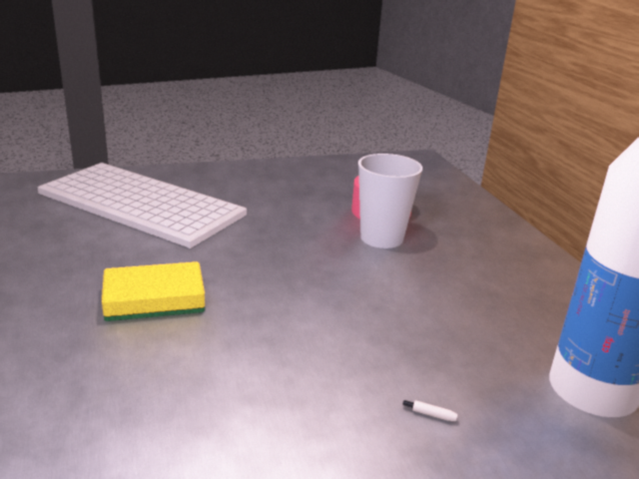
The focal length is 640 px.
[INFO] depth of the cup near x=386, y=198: 85.5 cm
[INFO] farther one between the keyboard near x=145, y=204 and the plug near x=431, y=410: The keyboard
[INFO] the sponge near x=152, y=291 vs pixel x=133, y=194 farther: Pixel x=133, y=194
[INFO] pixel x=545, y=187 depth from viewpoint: 116.9 cm
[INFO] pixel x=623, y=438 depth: 59.7 cm
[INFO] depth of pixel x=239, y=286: 79.0 cm
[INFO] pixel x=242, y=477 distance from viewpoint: 53.1 cm
